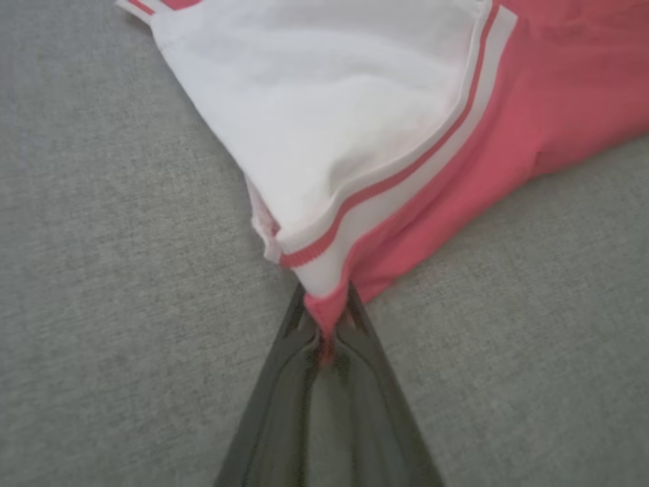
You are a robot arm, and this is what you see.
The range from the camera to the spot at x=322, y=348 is 8.3 centimeters.
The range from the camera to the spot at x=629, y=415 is 11.5 centimeters.
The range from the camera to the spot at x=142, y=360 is 9.1 centimeters.
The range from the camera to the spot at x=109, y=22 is 14.1 centimeters.
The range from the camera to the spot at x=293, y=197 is 9.0 centimeters.
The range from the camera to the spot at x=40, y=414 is 8.3 centimeters.
